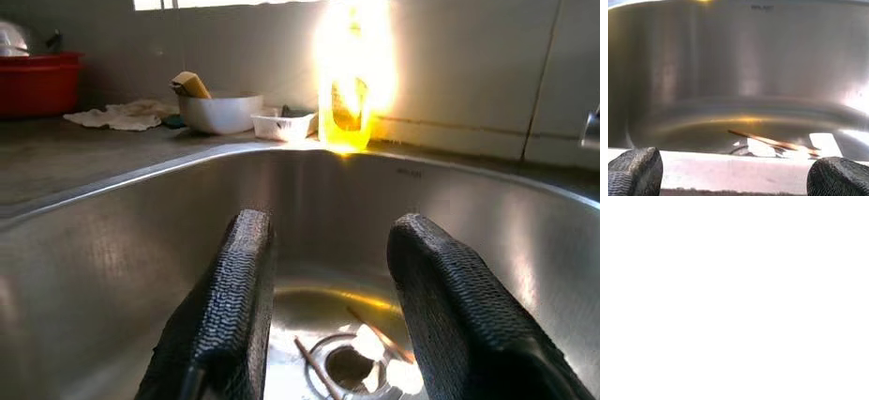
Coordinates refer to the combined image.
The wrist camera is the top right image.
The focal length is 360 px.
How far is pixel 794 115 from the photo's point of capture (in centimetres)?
57.8

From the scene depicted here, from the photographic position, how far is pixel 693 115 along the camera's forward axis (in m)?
0.56

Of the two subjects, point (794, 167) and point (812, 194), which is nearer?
point (812, 194)

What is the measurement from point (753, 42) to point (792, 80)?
0.09m

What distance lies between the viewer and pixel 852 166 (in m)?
0.09

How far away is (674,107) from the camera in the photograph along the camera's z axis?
1.781 feet

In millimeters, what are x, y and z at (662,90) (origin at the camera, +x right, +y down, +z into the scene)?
(-114, -10, 526)

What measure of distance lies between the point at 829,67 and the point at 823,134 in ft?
0.33

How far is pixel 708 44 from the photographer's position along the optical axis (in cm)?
55.2

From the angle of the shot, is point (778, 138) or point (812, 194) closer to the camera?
point (812, 194)

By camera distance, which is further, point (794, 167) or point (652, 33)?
point (652, 33)

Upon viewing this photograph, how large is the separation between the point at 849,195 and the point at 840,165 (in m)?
0.01

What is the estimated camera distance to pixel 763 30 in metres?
0.56

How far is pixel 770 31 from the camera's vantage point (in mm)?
555

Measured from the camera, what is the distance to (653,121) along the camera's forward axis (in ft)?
1.69

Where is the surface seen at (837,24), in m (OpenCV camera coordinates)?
(0.139, -0.104, 0.534)

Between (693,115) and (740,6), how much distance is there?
0.590 feet

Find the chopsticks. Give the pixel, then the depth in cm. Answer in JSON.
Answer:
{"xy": [771, 141], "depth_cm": 54.1}
